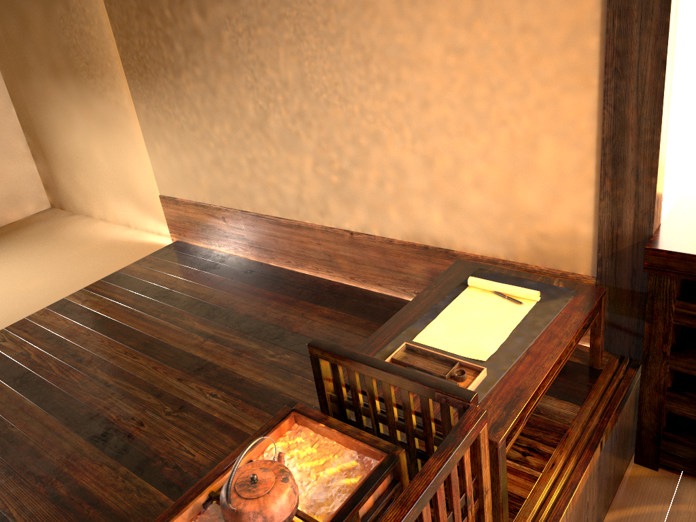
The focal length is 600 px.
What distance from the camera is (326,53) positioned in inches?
104

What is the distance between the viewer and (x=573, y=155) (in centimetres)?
215

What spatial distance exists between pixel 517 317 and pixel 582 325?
0.21 metres

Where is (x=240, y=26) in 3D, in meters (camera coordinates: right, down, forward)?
(-0.52, -1.04, 2.89)

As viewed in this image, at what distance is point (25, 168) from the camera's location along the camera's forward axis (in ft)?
16.3

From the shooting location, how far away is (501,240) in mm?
2483

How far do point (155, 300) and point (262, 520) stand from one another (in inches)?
82.4

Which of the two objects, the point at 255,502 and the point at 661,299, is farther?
the point at 661,299

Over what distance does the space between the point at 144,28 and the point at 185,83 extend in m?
0.39

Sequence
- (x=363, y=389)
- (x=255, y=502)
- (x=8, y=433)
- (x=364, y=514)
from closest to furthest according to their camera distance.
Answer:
(x=255, y=502), (x=364, y=514), (x=363, y=389), (x=8, y=433)

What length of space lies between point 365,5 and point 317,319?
55.9 inches

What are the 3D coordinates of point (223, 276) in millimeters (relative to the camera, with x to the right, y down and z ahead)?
(-715, 192, 3455)

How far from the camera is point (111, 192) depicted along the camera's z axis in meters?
4.48

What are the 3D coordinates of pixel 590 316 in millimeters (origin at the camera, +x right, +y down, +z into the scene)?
(873, 262, 2164)

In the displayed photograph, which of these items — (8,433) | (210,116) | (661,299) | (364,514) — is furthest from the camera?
(210,116)

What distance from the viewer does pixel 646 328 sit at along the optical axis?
2135 mm

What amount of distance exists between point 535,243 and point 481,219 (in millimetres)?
240

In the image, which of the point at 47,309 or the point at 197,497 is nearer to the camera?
the point at 197,497

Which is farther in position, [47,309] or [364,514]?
[47,309]

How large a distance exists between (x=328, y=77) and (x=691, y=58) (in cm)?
144

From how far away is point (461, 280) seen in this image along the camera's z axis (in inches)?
93.1

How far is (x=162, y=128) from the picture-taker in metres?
3.64

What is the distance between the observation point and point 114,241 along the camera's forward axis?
4.32 m
